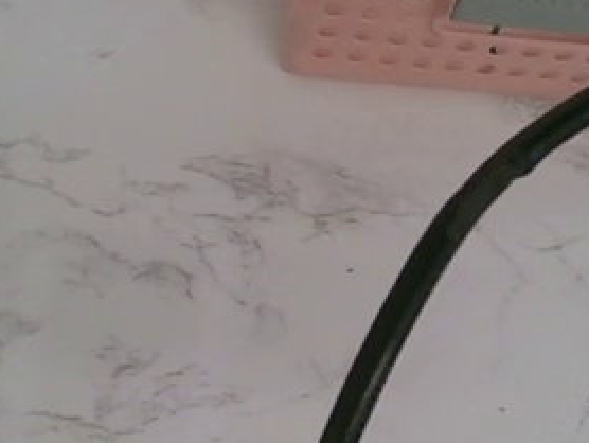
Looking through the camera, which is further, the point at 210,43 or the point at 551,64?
the point at 210,43

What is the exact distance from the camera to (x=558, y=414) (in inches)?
13.32

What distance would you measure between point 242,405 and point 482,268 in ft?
0.40

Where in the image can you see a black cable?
(401,316)

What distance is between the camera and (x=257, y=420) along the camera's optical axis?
0.32 meters

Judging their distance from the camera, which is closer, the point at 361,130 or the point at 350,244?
the point at 350,244

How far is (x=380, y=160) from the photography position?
0.38m

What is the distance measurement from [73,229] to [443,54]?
0.17 m

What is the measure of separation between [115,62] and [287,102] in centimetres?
8.0

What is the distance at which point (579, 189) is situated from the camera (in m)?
0.38

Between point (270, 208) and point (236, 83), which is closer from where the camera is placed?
point (270, 208)

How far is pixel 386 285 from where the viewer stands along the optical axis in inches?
13.91

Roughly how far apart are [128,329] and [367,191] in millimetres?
121

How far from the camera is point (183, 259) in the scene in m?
0.35

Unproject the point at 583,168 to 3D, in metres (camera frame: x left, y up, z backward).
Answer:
(-0.134, 0.024, -0.389)

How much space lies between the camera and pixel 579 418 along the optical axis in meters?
0.34

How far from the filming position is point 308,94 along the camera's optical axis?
38.7 centimetres

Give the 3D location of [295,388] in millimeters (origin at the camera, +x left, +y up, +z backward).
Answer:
(0, -68, -330)
